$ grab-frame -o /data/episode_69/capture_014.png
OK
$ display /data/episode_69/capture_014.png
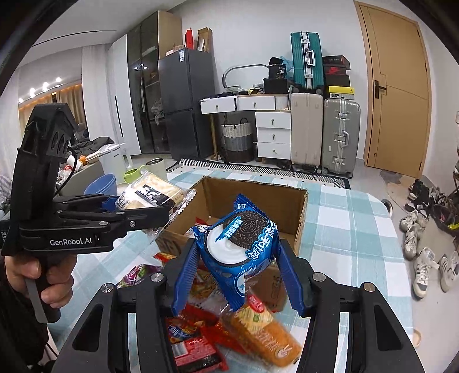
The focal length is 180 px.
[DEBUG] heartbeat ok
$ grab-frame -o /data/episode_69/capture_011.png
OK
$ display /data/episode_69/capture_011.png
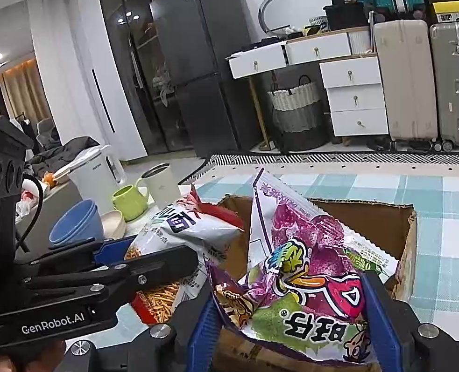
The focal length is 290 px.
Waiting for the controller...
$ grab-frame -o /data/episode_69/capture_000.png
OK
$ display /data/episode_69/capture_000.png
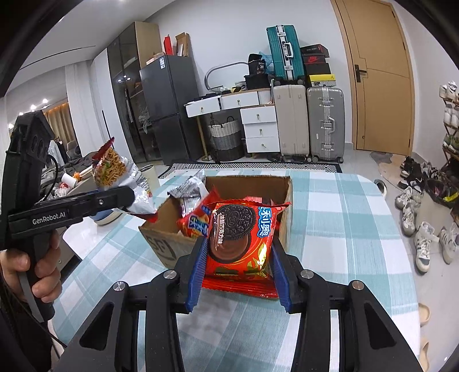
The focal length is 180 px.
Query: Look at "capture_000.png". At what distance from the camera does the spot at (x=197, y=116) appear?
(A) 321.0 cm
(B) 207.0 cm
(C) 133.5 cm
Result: (B)
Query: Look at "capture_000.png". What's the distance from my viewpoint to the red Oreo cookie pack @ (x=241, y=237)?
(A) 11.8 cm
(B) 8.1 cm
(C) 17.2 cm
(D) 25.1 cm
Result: (A)
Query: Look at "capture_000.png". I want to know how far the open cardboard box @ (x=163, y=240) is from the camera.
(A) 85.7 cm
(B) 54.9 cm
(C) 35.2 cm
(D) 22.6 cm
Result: (D)
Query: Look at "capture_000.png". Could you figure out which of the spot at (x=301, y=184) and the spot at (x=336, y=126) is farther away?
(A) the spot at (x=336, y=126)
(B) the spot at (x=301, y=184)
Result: (A)
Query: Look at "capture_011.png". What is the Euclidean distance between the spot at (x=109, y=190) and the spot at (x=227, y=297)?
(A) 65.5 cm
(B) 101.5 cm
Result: (B)
